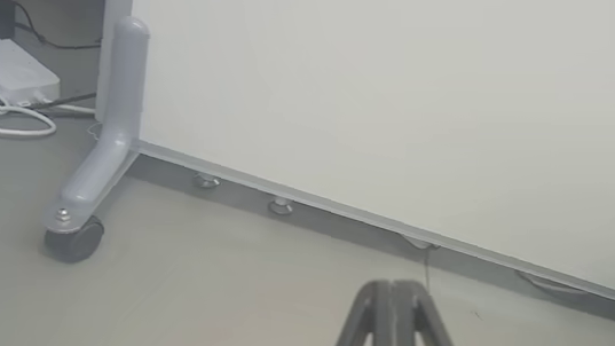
(1) I'd like the distance from the camera to the surface at (x=97, y=193). In millimeters, please. No need to be exact.
Solution: roughly 708 mm
(2) What depth would a depth sensor at the camera report for the surface at (x=30, y=312)? In millimeters, please. No need to be exact.
Solution: roughly 627 mm
(3) Farther one, the surface at (x=70, y=16) or the surface at (x=14, y=111)?
Solution: the surface at (x=70, y=16)
(4) Say the depth of the surface at (x=545, y=337). In millimeters, please. No need to be exact.
Solution: roughly 805 mm
